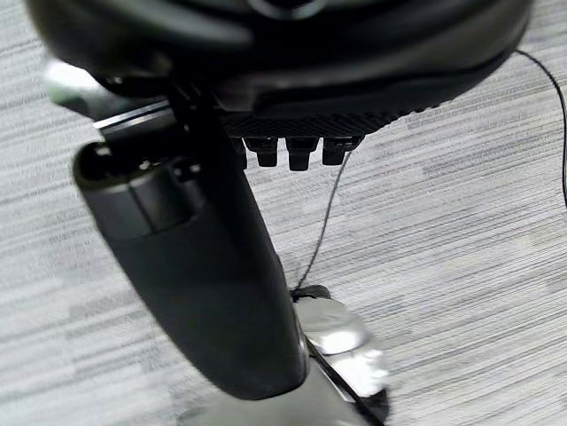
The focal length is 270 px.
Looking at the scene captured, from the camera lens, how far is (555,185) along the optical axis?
25.99 inches

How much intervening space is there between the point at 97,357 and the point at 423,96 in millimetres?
774

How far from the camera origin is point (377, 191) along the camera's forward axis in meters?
0.636

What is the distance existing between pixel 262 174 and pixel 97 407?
0.643m

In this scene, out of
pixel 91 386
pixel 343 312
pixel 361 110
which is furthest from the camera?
pixel 91 386

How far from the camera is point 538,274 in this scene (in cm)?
65.8

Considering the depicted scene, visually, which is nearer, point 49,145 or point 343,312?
point 343,312

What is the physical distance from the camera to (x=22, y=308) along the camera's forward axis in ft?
1.962

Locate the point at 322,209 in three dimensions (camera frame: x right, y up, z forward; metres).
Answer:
(0.097, 0.030, 0.629)

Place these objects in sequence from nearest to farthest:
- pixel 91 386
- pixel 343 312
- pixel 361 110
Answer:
pixel 361 110 < pixel 343 312 < pixel 91 386

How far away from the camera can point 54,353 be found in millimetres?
597

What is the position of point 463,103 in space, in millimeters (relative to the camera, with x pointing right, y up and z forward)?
(443, 287, 650)

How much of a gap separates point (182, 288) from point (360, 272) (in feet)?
2.004

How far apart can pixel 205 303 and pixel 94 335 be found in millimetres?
710

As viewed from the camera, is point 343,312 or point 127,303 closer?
point 343,312

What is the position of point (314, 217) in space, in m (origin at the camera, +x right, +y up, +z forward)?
(0.078, 0.009, 0.627)

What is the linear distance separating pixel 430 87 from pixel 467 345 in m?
0.791

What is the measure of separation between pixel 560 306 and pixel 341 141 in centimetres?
90.8

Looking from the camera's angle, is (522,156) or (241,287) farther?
(522,156)

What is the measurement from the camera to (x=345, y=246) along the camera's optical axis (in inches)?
24.75

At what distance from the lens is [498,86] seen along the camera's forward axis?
2.154 ft

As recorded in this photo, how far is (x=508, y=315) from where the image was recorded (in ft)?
2.141

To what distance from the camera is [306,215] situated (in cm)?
62.7
